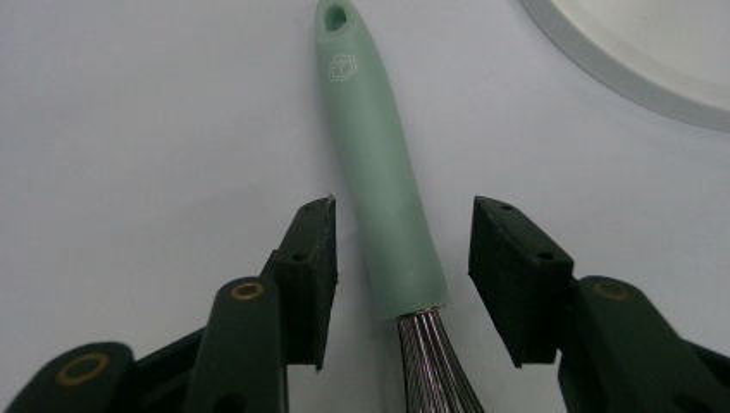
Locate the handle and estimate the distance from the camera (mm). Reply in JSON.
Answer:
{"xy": [379, 172], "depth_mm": 117}

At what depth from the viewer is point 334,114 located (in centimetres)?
12.8

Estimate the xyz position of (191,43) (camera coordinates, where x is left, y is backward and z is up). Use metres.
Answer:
(0.071, -0.152, 0.067)

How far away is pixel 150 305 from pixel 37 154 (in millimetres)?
74

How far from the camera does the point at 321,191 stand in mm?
139

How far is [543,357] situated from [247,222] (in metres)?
0.103

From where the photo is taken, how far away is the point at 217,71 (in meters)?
0.150

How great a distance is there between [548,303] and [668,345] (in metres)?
0.019

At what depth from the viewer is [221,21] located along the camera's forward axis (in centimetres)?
15.5

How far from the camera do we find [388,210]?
113 millimetres

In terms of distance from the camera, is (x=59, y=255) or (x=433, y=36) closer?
(x=59, y=255)

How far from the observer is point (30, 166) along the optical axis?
0.138 m

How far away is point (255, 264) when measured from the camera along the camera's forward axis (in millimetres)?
132

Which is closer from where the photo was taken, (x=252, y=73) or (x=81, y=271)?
(x=81, y=271)

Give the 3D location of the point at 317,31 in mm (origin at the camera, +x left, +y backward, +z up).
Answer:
(18, -140, 66)

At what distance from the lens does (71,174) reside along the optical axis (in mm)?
138

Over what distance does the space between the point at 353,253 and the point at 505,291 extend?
0.209 ft
